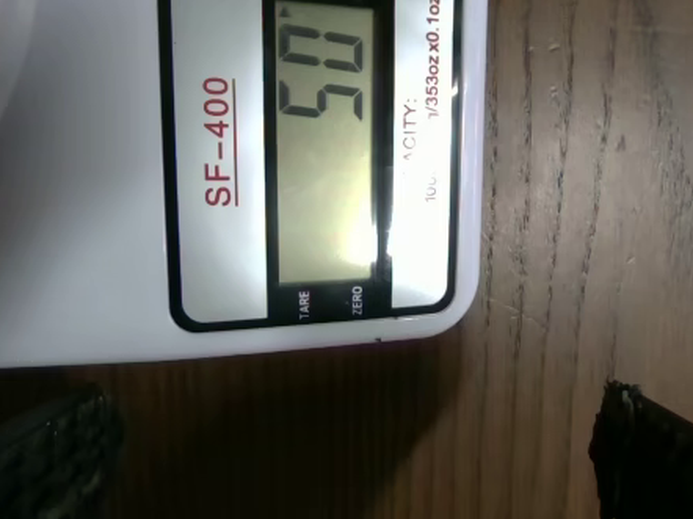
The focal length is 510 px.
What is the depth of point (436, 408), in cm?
12.7
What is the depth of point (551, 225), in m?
0.126
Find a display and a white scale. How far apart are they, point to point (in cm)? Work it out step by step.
Display: at (322, 32), depth ≈ 9.3 cm
White scale: at (214, 206), depth ≈ 9.1 cm
Gap in the image plane ≈ 3.7 cm
Depth gap = 9.3 - 9.1 = 0.2 cm
Straight-line distance = sqrt(gap in the image plane^2 + depth gap^2) = sqrt(3.7^2 + 0.2^2) = 3.7 cm
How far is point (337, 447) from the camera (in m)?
0.124
